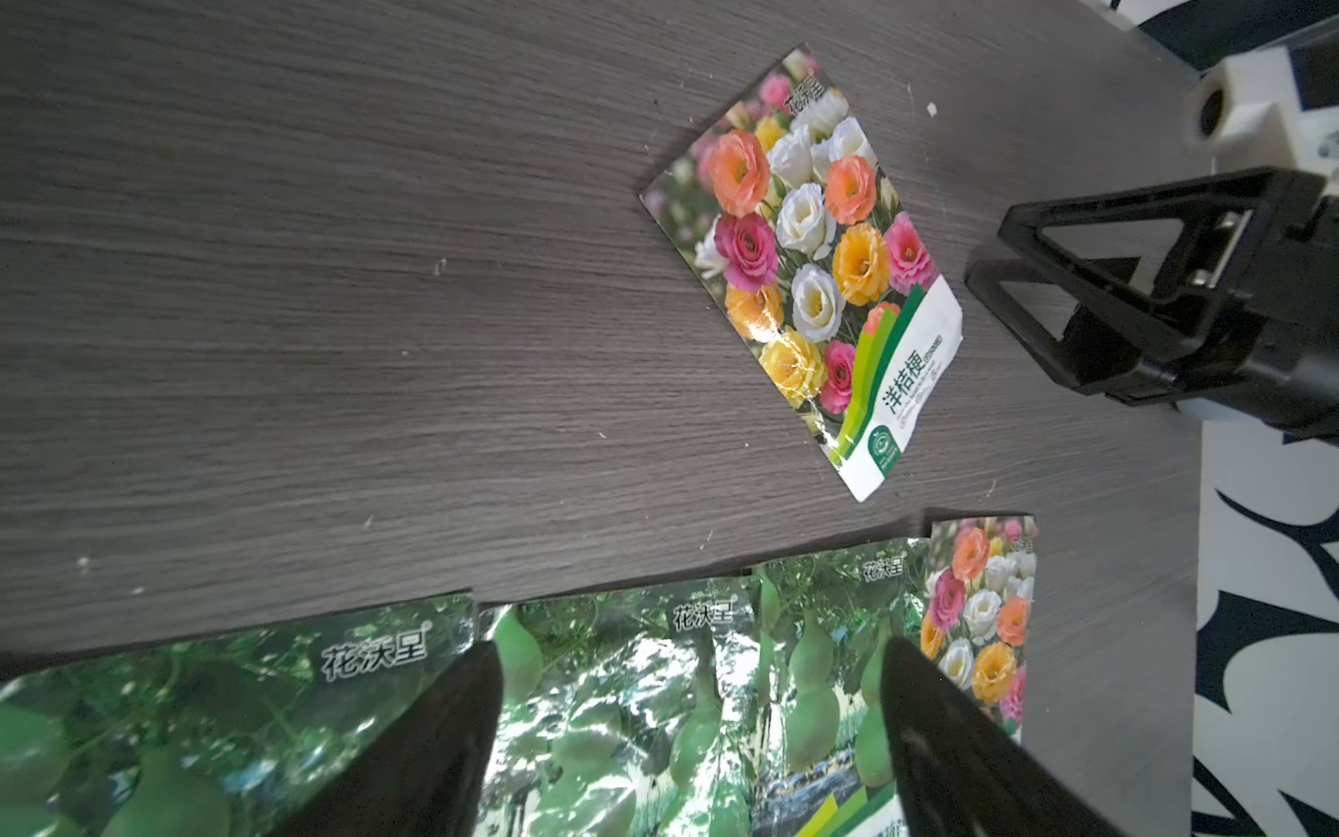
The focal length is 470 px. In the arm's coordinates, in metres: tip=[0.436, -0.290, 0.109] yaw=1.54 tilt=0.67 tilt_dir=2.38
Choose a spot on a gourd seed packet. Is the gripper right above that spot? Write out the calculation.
Gourd seed packet: pixel (192, 736)
Where the gripper would land: (573, 555)
Offset right in the picture ≈ -0.100 m
Offset up in the picture ≈ -0.031 m
Picture right, in the arm's axes = (cos(yaw), sin(yaw)) = (cos(1.54), sin(1.54)) = (0.031, 1.000)
Picture up, in the arm's axes = (-sin(yaw), cos(yaw)) = (-1.000, 0.031)
Move = offset right * picture right + offset up * picture up = -0.100 * (0.031, 1.000) + (-0.031) * (-1.000, 0.031) = (0.028, -0.101) m
New position = tip + move = (0.436, -0.290) + (0.028, -0.101) = (0.464, -0.391) m
Distance to move = sqrt(0.028^2 + (-0.101)^2) = 0.105 m
Lined up (within 0.02 m)? 0.105 >= 0.02, so no
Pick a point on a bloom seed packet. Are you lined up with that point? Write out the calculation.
Bloom seed packet: pixel (783, 219)
Where the gripper would land: (573, 555)
Offset right in the picture ≈ 0.090 m
Offset up in the picture ≈ 0.128 m
Picture right, in the arm's axes = (cos(yaw), sin(yaw)) = (cos(1.54), sin(1.54)) = (0.031, 1.000)
Picture up, in the arm's axes = (-sin(yaw), cos(yaw)) = (-1.000, 0.031)
Move = offset right * picture right + offset up * picture up = 0.090 * (0.031, 1.000) + 0.128 * (-1.000, 0.031) = (-0.125, 0.094) m
New position = tip + move = (0.436, -0.290) + (-0.125, 0.094) = (0.311, -0.196) m
Distance to move = sqrt((-0.125)^2 + 0.094^2) = 0.156 m
Lined up (within 0.02 m)? 0.156 >= 0.02, so no
